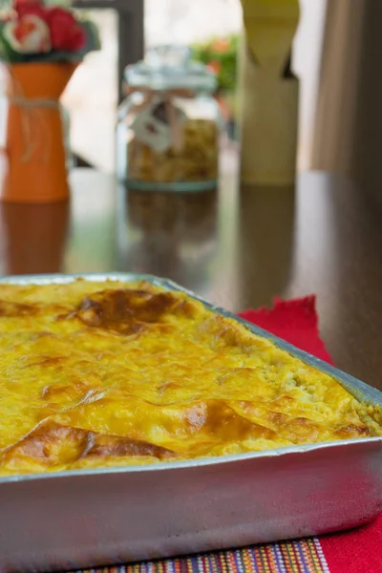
The physical length of the red flower at (x=65, y=31) comes to roughly 6 cm.
The breadth of the glass jar at (x=168, y=124) is about 14 cm.
The object referred to as the glass jar at (x=168, y=124) is roughly 20 cm long.
In this image, the depth of the red flower at (x=65, y=31) is roughly 183 cm.
The glass jar at (x=168, y=124) lies at roughly 197 cm from the camera.
